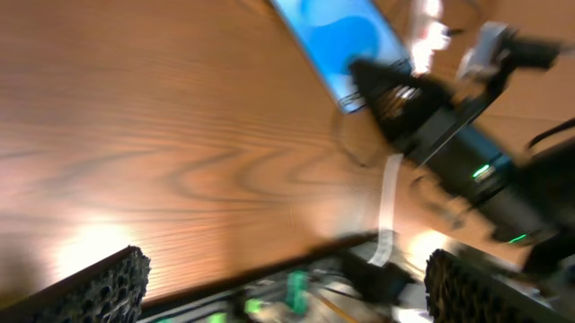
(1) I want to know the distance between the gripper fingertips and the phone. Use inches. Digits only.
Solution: 9.4
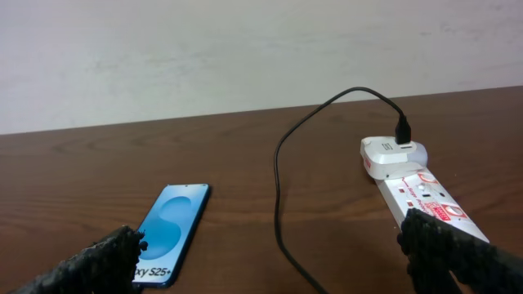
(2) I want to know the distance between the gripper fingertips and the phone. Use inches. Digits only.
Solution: 10.5
